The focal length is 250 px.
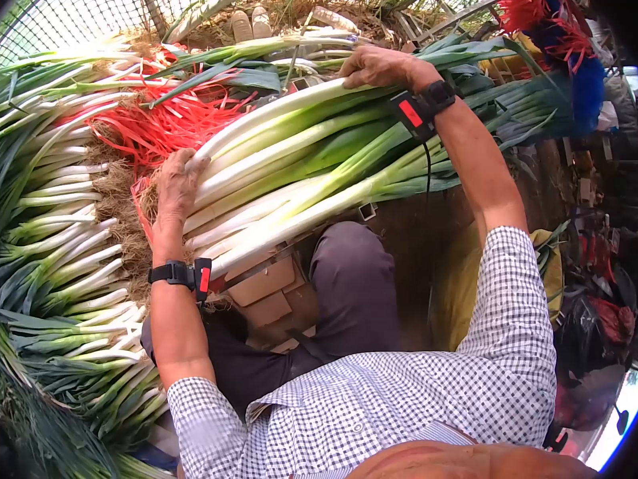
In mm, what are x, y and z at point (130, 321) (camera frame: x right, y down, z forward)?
(-615, 274, 594)

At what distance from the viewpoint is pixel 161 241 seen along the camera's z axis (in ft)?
1.050

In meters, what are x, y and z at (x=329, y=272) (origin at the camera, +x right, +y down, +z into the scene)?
(0.016, 0.050, 0.364)

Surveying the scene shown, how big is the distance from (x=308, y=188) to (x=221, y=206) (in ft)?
0.573

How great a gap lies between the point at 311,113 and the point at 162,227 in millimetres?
320

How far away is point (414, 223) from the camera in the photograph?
887mm

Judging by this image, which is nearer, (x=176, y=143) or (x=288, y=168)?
(x=288, y=168)

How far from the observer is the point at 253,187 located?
17.25 inches

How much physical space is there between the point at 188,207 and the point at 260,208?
13.1cm

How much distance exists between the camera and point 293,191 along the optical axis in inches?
16.84

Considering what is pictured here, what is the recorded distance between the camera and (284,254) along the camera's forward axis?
2.047ft

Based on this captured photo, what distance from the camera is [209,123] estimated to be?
2.297ft

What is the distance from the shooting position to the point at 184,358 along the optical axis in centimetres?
26.8

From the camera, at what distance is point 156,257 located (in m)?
0.317

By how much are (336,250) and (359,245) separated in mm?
35

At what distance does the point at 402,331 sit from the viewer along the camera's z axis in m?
0.909

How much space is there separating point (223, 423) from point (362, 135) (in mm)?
497

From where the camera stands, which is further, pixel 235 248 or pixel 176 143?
pixel 176 143

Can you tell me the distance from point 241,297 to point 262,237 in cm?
41.5

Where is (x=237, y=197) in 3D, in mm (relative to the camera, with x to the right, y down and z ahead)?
(-154, -80, 442)
